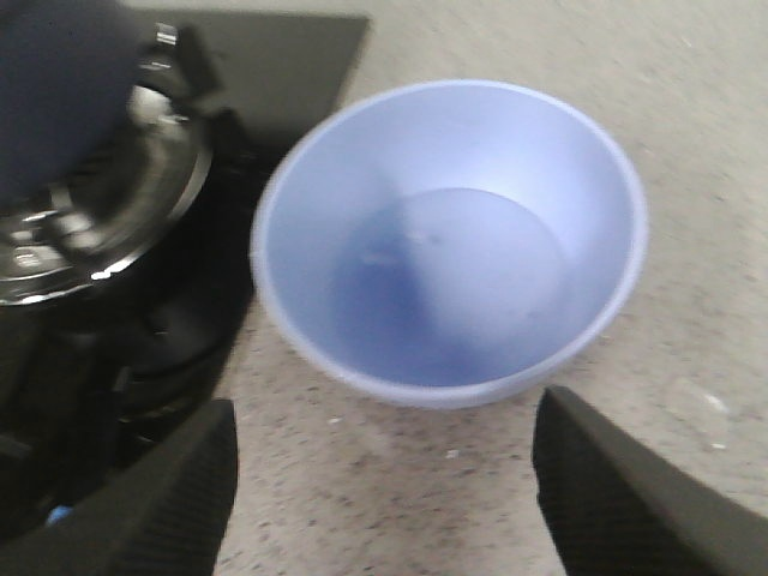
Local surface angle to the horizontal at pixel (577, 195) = 68°
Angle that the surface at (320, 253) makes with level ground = 68°
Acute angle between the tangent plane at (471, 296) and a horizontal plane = 4°
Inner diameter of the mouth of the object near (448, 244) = 13.9 centimetres
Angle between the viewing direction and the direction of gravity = 31°
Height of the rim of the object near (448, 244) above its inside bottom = 6.5 centimetres
